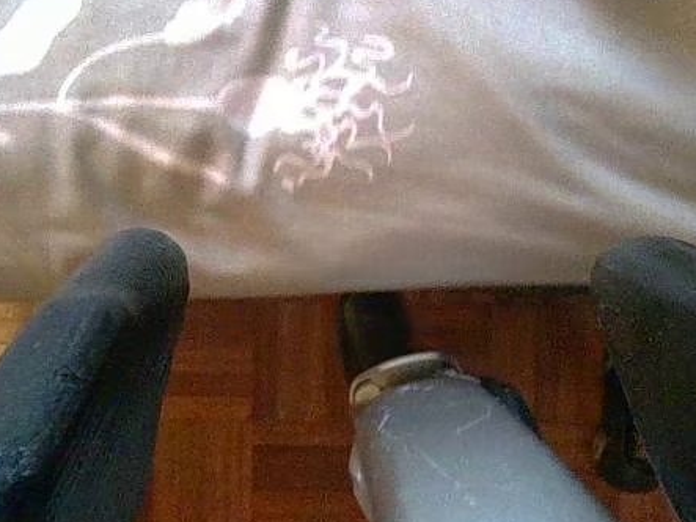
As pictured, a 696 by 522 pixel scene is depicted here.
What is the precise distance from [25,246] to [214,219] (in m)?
0.072

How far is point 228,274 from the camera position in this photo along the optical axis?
0.248 metres

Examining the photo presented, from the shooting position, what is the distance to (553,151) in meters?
0.219

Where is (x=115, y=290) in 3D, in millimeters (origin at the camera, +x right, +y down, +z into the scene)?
(-29, 4, 77)

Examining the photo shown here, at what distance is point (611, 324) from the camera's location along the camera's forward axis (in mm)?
100

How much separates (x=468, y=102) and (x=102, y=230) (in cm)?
14.1

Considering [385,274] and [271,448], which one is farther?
[271,448]

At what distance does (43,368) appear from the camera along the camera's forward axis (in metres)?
0.064

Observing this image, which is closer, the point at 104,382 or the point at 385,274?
the point at 104,382

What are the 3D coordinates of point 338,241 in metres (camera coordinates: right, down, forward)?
(-0.004, -0.008, 0.238)

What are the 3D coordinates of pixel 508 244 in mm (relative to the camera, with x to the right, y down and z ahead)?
(60, -6, 238)

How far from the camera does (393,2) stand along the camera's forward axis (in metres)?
0.212

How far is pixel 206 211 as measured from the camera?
23.0cm

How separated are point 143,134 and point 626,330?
0.175 meters

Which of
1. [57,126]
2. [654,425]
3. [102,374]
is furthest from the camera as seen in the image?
[57,126]

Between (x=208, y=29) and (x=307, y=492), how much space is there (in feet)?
1.972

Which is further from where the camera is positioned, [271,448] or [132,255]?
[271,448]

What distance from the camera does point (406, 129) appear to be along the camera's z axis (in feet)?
0.718

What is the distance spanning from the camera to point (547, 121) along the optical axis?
216 millimetres

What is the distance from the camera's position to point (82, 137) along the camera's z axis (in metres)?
0.215

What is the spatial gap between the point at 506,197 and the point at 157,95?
129 mm

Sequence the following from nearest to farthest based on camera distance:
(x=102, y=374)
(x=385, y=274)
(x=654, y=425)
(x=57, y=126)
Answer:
1. (x=102, y=374)
2. (x=654, y=425)
3. (x=57, y=126)
4. (x=385, y=274)

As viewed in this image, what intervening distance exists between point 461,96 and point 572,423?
1.920ft
